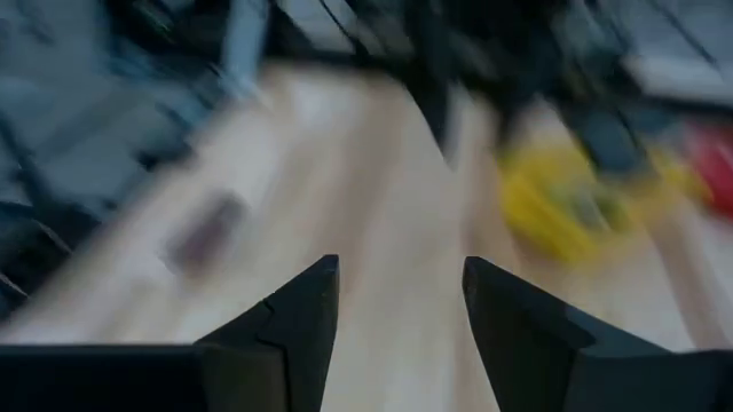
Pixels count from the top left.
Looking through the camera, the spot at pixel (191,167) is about 15.0 in away.
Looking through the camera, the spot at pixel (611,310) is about 11.3 in away.
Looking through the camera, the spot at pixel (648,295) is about 11.7 in away.
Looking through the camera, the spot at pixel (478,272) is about 3.7 in away.
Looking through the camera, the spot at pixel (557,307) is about 2.9 in away.
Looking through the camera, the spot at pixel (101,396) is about 1.4 in away.
